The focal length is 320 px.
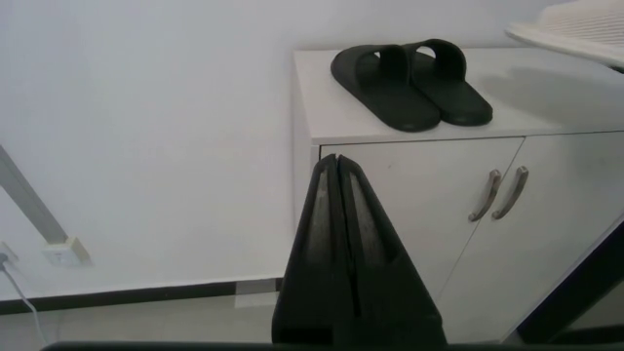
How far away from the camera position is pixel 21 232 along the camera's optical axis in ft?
2.189

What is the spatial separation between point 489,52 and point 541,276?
0.397 m

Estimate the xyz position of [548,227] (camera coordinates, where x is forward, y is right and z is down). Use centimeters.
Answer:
(45.2, 34.8, 7.3)

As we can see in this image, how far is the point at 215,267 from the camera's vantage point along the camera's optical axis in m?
0.817

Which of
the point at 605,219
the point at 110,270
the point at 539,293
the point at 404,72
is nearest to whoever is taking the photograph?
the point at 404,72

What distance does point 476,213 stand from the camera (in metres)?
0.405

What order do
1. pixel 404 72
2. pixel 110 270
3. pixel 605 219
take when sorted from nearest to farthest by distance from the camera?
pixel 404 72, pixel 605 219, pixel 110 270

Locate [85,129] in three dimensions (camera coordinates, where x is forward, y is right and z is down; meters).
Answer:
(0.543, -0.383, -0.083)

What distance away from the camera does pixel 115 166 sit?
23.37 inches

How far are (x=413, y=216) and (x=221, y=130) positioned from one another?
367 millimetres

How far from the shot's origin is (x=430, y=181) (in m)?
0.357

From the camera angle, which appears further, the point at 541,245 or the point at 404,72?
the point at 541,245

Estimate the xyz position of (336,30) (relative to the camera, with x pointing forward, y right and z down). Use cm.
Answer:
(50.2, 4.5, -23.4)

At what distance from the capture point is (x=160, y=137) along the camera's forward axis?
57.0 centimetres

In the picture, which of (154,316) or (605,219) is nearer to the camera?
(605,219)

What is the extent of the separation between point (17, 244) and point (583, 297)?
1208 mm

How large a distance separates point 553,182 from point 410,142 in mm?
223

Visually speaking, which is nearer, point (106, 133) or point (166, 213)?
point (106, 133)

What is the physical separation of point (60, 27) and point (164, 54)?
0.137 meters

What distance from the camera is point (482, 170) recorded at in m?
0.359

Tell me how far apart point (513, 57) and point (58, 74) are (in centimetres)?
72.2

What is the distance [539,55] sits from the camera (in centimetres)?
53.4

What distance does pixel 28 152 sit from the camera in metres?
0.557
